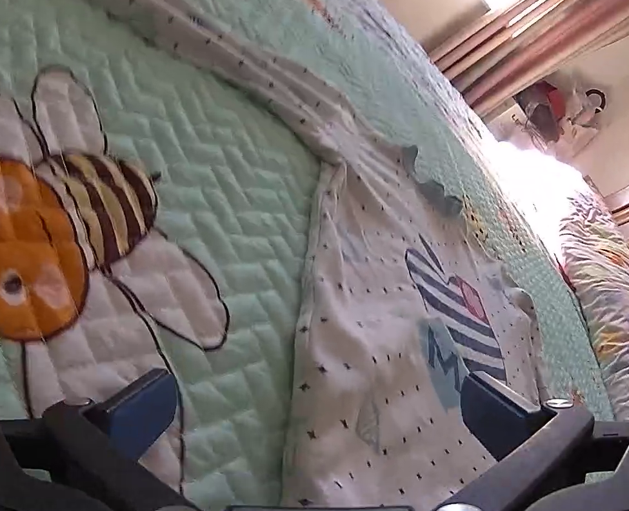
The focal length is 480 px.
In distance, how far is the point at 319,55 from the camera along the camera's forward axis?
533 mm

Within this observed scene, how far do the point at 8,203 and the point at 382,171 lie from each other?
0.357 meters

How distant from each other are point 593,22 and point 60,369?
2.866 meters

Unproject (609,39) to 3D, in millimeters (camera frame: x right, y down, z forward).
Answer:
(1668, -1239, 2165)

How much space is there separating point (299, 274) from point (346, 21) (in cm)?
69.3

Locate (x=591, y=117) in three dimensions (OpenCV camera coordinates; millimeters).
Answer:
(1593, -800, 2370)

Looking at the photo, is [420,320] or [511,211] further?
[511,211]

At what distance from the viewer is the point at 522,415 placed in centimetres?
9.8

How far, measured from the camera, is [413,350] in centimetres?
30.1

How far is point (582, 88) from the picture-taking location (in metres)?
2.458

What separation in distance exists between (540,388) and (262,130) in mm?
426

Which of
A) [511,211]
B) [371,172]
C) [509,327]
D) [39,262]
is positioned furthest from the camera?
[511,211]

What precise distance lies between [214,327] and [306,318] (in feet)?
0.164

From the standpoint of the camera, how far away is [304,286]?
0.248m

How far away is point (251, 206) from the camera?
0.852 feet

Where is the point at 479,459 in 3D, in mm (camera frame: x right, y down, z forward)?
(116, 143, 305)

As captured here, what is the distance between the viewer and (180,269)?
194mm

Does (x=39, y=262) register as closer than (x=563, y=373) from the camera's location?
Yes

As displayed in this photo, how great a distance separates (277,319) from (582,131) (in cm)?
275.9

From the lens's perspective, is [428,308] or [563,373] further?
[563,373]

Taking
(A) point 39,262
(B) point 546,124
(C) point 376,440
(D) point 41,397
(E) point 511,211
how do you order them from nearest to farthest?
(D) point 41,397 < (A) point 39,262 < (C) point 376,440 < (E) point 511,211 < (B) point 546,124

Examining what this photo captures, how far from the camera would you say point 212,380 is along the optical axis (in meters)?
0.174

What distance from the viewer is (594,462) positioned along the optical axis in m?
0.076
